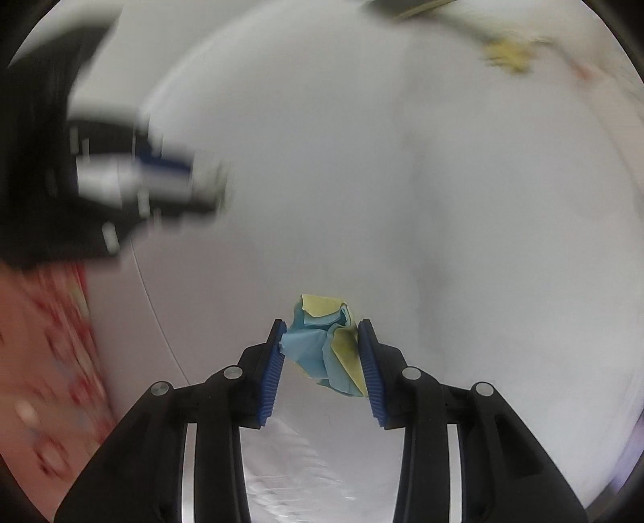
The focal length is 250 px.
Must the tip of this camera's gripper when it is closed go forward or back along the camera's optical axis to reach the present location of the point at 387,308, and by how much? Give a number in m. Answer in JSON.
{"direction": "forward", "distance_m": 0.040}

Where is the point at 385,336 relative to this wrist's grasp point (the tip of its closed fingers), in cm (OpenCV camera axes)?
(4.4, 1.4, 3.8)

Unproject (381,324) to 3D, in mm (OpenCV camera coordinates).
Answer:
(43, 42, 169)

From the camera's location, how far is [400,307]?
168mm

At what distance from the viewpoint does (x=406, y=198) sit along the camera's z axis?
0.570 feet

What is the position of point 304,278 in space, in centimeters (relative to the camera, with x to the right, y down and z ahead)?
(-1.2, 0.9, 18.2)

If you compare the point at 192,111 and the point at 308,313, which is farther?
the point at 192,111

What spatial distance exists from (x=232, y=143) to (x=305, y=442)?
27.7 cm

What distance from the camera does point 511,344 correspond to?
0.15 metres

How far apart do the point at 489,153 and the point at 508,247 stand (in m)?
0.08

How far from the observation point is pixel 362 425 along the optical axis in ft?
0.53

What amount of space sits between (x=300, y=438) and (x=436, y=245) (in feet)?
0.62

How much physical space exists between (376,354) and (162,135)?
325 mm

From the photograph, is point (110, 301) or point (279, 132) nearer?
point (279, 132)

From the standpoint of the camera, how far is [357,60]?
194mm

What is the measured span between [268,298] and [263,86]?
0.22 meters

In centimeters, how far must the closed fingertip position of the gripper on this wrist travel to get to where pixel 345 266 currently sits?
6.2

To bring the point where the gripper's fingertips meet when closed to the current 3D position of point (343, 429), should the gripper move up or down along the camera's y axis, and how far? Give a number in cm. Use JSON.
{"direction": "down", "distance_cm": 9.3}

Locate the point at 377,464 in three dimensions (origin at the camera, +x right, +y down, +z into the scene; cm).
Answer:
(4.7, 16.8, 15.5)

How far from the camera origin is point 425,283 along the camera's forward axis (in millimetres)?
166

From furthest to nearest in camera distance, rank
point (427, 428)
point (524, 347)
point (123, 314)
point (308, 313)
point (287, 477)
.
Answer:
point (123, 314)
point (287, 477)
point (524, 347)
point (308, 313)
point (427, 428)

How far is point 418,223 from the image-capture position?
17.0 centimetres

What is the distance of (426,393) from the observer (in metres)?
0.06

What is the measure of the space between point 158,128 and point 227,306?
254 millimetres

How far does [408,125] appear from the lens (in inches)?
7.03

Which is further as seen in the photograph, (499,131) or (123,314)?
(123,314)

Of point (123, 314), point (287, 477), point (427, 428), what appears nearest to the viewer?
point (427, 428)
